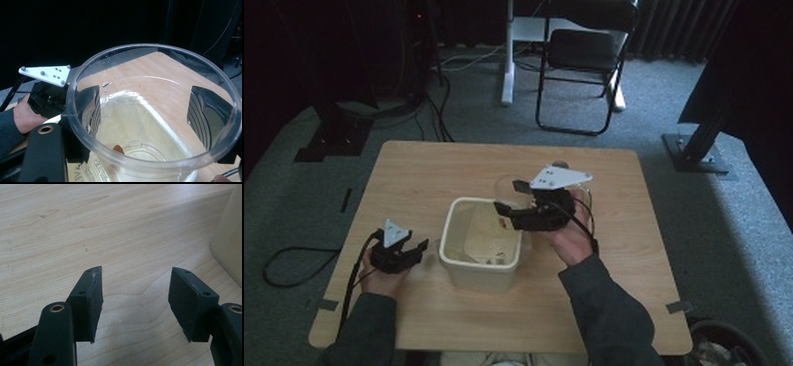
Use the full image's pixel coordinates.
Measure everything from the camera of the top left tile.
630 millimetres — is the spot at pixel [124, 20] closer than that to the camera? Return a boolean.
false

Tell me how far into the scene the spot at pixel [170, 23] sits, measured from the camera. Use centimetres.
about 143.3 centimetres

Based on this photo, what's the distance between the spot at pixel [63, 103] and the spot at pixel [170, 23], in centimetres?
about 137.8 centimetres

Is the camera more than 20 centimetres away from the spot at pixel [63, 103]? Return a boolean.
true

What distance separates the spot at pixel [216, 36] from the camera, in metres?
about 1.303 metres

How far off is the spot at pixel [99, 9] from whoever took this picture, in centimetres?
about 136.3 centimetres

